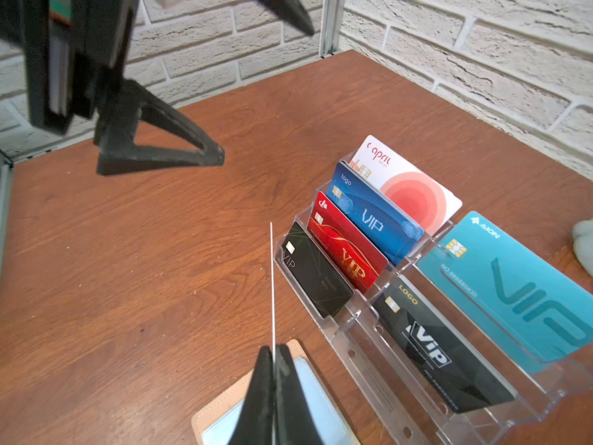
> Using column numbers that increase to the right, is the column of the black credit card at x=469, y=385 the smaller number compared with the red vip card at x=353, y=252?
no
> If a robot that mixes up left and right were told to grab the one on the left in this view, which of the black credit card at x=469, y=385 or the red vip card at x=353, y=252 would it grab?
the black credit card
